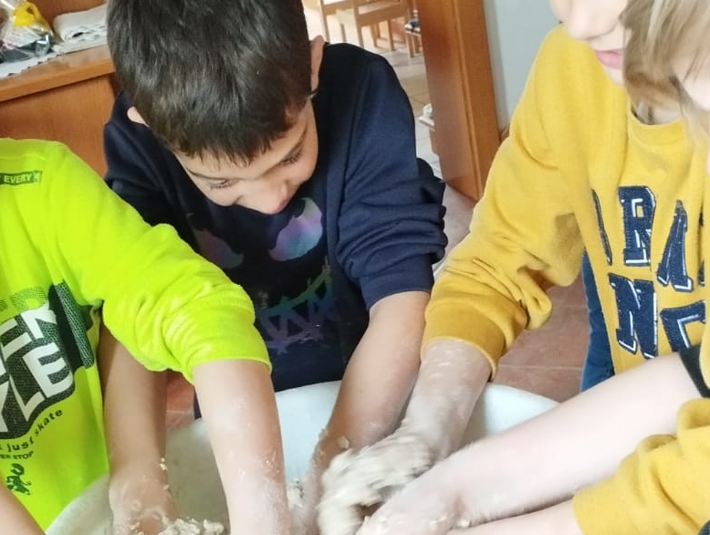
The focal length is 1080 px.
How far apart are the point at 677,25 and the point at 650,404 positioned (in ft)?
1.15

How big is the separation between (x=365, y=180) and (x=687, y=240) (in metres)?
0.34

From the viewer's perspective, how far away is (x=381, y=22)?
532 centimetres

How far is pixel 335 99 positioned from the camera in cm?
114

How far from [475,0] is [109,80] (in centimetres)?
109

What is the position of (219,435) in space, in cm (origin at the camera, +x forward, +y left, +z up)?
(81, 10, -13)

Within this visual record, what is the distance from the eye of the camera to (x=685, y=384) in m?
0.80

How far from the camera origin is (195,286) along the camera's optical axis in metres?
0.88

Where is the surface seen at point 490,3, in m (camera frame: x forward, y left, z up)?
(3.00, -0.36, 0.71)

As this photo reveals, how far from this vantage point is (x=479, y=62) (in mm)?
3030

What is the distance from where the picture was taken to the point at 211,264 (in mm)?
938

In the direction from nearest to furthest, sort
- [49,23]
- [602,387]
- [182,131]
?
[602,387] < [182,131] < [49,23]

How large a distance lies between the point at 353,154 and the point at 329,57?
0.42 ft

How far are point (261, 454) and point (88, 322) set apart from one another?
0.93ft

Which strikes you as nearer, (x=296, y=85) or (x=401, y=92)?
(x=296, y=85)

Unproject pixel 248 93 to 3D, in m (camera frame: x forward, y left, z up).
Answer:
(0.96, 0.10, 0.15)

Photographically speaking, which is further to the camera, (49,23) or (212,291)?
(49,23)

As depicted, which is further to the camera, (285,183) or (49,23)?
(49,23)

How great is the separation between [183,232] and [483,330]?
0.35 metres

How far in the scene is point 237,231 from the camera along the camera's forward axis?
1144mm

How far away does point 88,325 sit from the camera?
1.00 metres

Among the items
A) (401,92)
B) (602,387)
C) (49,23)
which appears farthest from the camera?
(49,23)

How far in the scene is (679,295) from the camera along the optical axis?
0.94m
